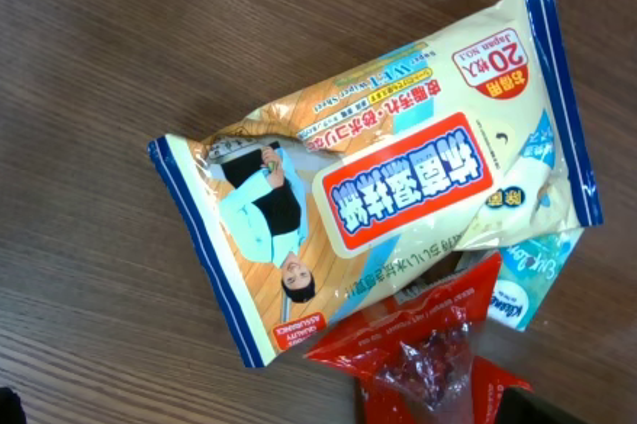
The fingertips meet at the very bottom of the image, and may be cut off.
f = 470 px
Prompt: How far across, left or right, is the red packet at (434, 391) from the jaws?
Response: Looks like 9.1 cm right.

Prompt: How far ahead of the fingertips, along the gripper's axis, is the red packet at (434, 391)?
Response: Something like 11.6 cm.

